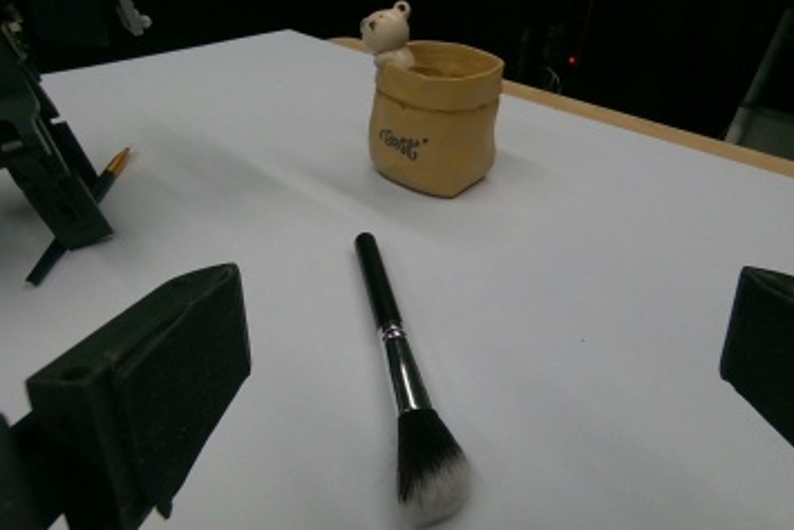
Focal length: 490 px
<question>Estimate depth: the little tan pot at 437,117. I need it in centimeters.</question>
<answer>27.9 centimeters.</answer>
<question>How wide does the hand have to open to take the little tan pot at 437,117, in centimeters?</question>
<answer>7.5 centimeters.</answer>
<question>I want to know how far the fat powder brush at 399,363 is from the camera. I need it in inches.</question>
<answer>7.4 inches.</answer>
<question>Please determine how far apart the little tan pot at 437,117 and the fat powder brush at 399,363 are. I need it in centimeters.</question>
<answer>15.2 centimeters.</answer>
